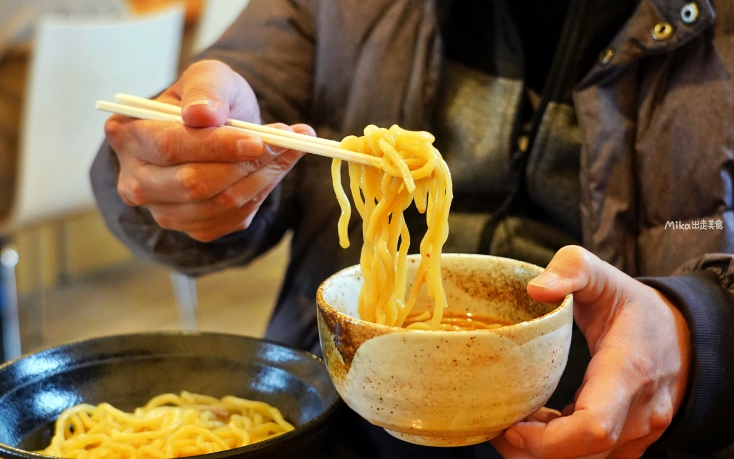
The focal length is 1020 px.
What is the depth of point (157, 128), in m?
0.580
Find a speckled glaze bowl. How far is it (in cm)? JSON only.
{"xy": [448, 360], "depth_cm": 46.3}
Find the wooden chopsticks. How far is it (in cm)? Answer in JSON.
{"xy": [256, 129], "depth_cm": 57.5}
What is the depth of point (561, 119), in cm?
70.6
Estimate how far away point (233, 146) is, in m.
0.559
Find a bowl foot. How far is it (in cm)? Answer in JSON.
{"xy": [443, 439], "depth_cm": 49.7}
